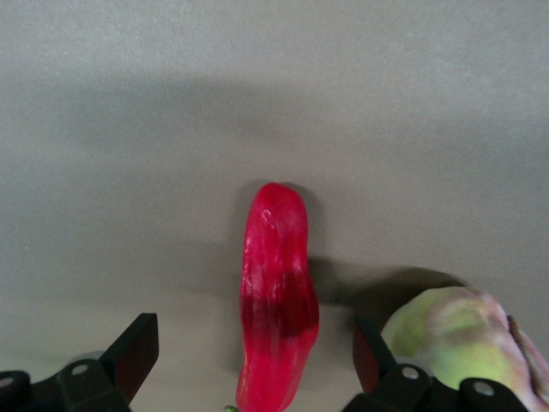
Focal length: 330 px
Comparing how far the peach seen at (463, 338) and the chili pepper seen at (276, 295) are from the camera, the farther is the chili pepper.
In this image, the depth of the surface at (150, 81) is roughly 15.8 cm.
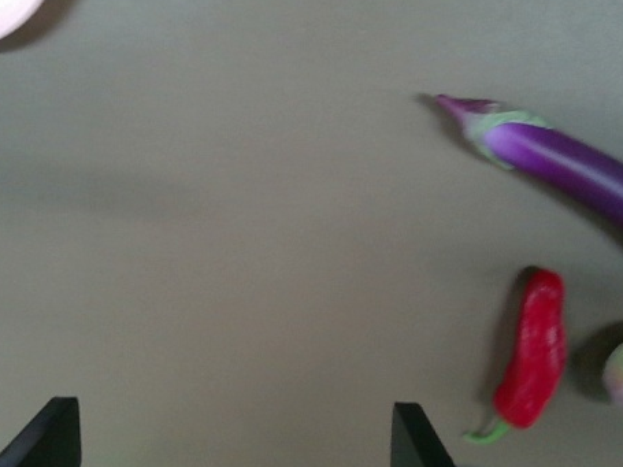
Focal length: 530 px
Comparing how far the eggplant seen at (594, 178) and the surface at (419, 249) are from the camera, the farther is the surface at (419, 249).
In this image, the depth of the surface at (25, 349) is roughly 47.6 cm.
